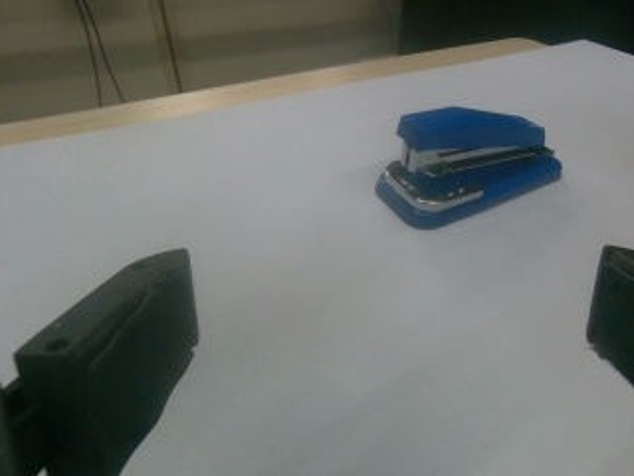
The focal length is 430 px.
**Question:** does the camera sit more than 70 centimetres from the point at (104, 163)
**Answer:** No.

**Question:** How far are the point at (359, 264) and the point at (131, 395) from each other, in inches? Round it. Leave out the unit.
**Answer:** 7

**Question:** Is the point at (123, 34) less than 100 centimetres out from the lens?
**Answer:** No.

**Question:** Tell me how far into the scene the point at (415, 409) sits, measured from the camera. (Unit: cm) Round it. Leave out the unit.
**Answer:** 17

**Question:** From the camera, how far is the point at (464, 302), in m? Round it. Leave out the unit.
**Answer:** 0.21

